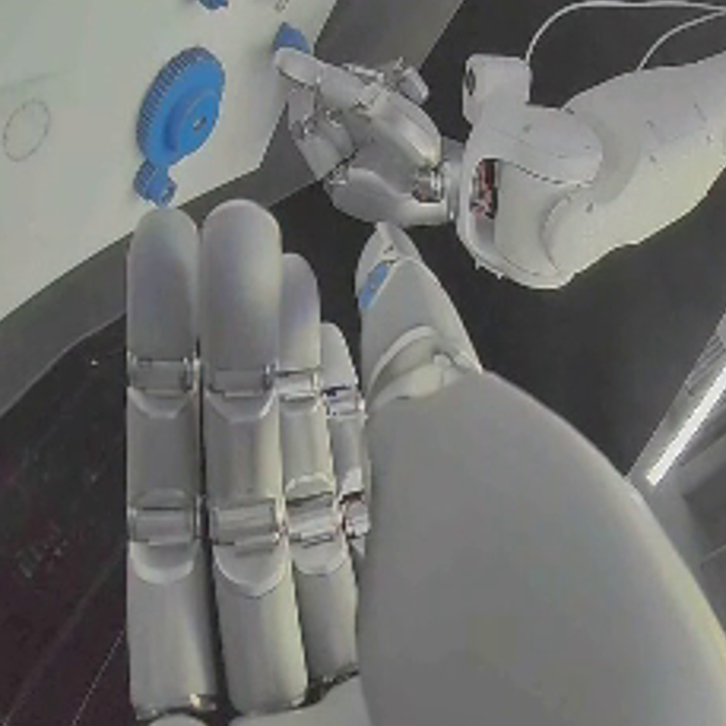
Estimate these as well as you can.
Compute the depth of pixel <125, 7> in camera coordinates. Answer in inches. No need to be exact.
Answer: That's 6 inches.
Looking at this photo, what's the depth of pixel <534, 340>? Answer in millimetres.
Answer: Around 1211 millimetres.
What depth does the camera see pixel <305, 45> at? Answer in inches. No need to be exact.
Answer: About 12 inches from the camera.
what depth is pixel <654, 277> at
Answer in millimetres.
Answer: Somewhere near 1101 millimetres.
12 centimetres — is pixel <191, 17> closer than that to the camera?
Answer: No
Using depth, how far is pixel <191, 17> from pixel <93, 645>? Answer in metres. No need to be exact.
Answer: My estimate is 0.76 metres.
